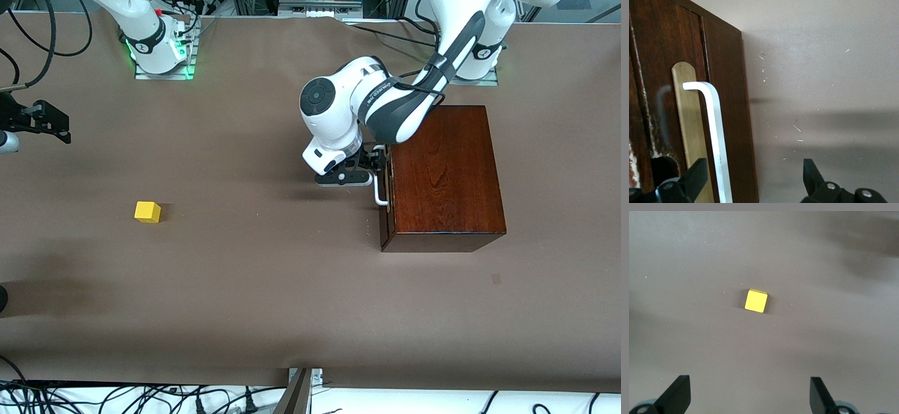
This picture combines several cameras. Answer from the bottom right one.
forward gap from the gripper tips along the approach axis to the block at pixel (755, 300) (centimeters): 37.4
